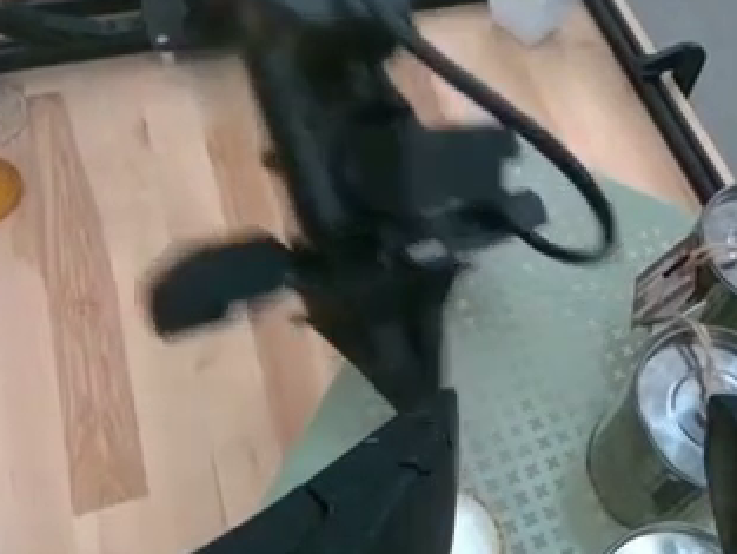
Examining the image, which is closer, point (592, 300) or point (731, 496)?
point (731, 496)

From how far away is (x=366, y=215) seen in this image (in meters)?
0.30

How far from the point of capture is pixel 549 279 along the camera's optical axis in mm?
433

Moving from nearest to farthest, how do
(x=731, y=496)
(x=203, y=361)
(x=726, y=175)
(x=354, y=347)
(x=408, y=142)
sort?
(x=731, y=496)
(x=408, y=142)
(x=354, y=347)
(x=203, y=361)
(x=726, y=175)

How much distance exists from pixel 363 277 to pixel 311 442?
0.400 feet

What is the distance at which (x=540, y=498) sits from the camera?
37.1 centimetres

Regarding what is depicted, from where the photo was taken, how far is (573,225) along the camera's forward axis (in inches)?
17.87

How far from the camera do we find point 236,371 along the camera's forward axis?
1.895ft

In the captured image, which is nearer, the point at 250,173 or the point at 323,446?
the point at 323,446

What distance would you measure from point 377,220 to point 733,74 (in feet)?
6.53

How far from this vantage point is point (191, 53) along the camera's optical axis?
0.73 meters

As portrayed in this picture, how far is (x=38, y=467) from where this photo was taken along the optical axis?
1.792 ft

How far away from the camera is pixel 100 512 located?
52.9 centimetres

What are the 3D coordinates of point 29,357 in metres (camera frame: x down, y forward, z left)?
(0.057, 0.588, 0.234)

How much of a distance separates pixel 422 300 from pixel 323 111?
0.08 metres

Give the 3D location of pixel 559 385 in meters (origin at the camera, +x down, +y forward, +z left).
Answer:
(0.058, 0.400, -0.103)

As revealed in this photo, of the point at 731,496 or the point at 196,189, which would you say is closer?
the point at 731,496

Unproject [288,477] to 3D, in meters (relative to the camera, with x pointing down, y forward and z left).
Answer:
(0.097, 0.381, 0.037)

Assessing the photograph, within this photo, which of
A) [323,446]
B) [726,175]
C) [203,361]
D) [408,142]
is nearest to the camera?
[408,142]

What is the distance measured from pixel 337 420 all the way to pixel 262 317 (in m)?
0.22

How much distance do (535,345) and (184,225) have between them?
33.7cm

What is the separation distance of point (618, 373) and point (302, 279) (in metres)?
0.19

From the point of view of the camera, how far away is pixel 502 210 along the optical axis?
325 mm
